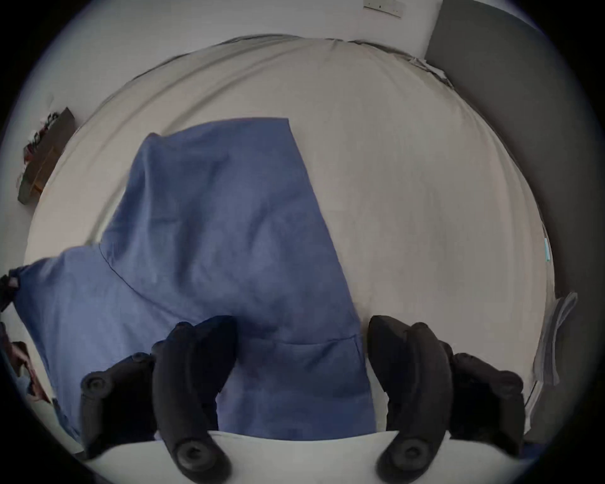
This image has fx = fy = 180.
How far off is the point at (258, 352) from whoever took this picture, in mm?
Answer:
Approximately 88 mm.
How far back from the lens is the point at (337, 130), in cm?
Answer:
Approximately 14.3 cm.
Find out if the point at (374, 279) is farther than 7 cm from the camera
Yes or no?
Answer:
Yes.
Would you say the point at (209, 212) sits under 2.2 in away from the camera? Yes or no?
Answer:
No.
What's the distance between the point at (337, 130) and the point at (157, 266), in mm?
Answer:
Approximately 182 mm.
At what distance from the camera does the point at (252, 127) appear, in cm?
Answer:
Approximately 12.4 cm.
